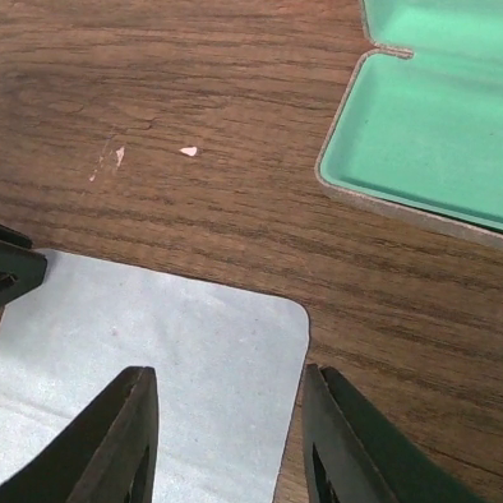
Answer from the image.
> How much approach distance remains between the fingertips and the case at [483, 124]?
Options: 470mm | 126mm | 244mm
126mm
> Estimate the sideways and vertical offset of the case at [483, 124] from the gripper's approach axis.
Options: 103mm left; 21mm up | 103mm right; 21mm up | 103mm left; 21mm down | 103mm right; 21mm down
103mm right; 21mm up
